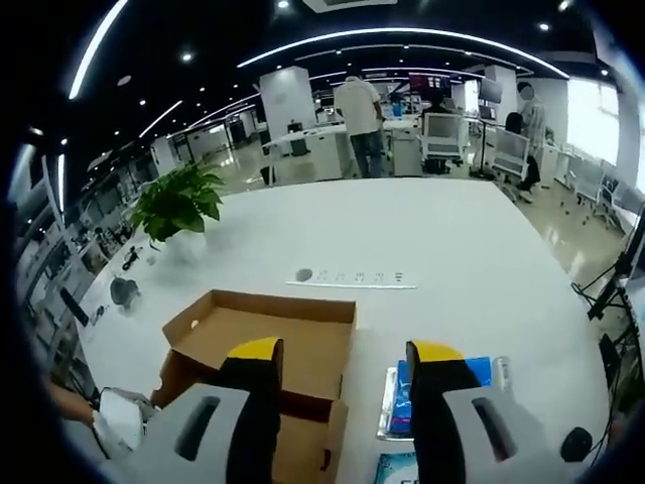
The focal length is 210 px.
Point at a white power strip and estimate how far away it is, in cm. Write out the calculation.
Pixel: (324, 277)
Edge pixels: (292, 276), (411, 281)
Span in pixels = sqrt((411 - 292)**2 + (281 - 276)**2) = 119 px
True span ~ 26.6 cm
Depth = focal length * true span / span in pixels = 210 * 26.6 / 119 = 46.9 cm
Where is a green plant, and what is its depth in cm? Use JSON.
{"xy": [173, 206], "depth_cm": 47.6}
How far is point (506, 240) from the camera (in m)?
0.461
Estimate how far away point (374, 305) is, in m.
0.389
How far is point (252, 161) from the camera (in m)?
4.828
